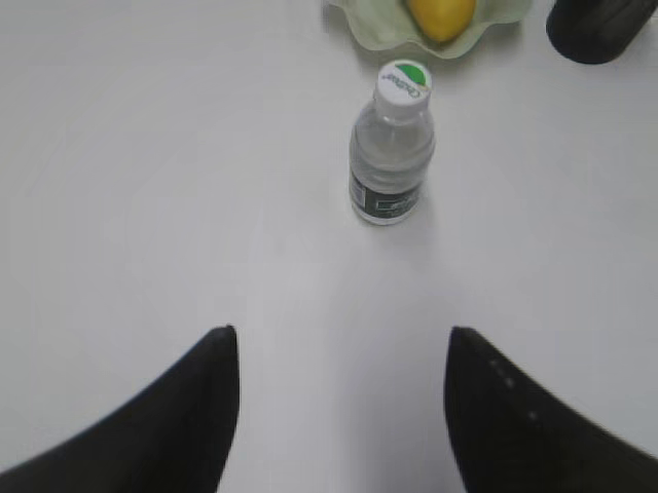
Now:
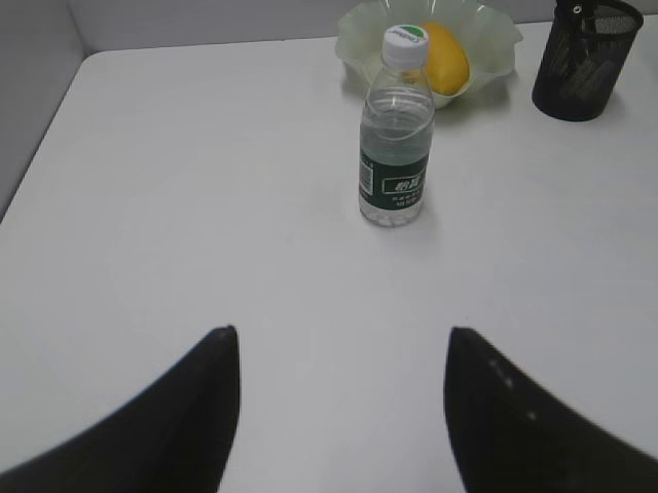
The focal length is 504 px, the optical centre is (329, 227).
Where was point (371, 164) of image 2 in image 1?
[363, 188]
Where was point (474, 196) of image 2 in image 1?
[473, 180]
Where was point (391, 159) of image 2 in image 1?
[383, 189]
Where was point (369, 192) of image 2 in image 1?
[361, 204]
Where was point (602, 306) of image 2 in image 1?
[593, 314]
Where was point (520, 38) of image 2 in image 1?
out of view
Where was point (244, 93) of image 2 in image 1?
[206, 33]
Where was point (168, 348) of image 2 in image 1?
hidden
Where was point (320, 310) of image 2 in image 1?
[317, 332]
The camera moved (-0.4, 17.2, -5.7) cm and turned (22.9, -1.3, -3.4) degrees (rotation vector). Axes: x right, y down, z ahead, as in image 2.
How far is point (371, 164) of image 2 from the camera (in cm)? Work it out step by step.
In image 1: (363, 188)
Lens distortion: small
Without the rotation = (363, 188) rotated by (-22.9, 1.3, 3.4) degrees = (373, 398)
Disparity in y = 398 - 164 = 234 px
Pixels from centre = 398 - 227 = 171 px
Depth = (focal length * move down - pixels from centre * move ahead) / disparity = (504 * 17.2 - 171 * (-5.7)) / 234 = (8668.8 - (-974.7)) / 234 = 9643.5 / 234 = 41.2 cm
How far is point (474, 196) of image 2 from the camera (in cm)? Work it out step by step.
In image 1: (473, 180)
Lens distortion: small
Without the rotation = (473, 180) rotated by (-22.9, 1.3, 3.4) degrees = (489, 397)
Disparity in y = 397 - 196 = 201 px
Pixels from centre = 397 - 227 = 170 px
Depth = (focal length * move down - pixels from centre * move ahead) / disparity = (504 * 17.2 - 170 * (-5.7)) / 201 = (8668.8 - (-969)) / 201 = 9637.8 / 201 = 47.9 cm
